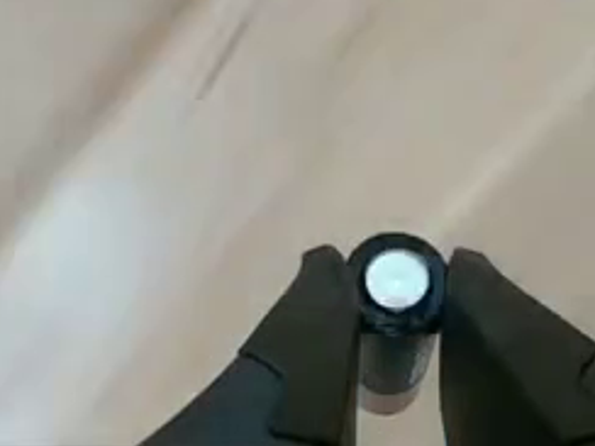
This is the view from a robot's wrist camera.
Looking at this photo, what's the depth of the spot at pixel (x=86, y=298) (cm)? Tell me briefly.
It's 20.3cm away.
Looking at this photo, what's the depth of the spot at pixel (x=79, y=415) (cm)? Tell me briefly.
It's 22.1cm away.
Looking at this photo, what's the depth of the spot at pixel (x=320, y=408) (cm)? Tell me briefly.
It's 6.6cm away.
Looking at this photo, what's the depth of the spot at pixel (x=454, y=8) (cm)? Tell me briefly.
It's 17.3cm away.
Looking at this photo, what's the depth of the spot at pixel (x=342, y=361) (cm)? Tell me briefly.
It's 7.5cm away.
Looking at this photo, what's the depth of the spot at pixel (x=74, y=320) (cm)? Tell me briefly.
It's 20.6cm away.
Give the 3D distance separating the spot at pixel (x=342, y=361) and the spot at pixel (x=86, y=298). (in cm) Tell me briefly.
I'd say 14.1cm.
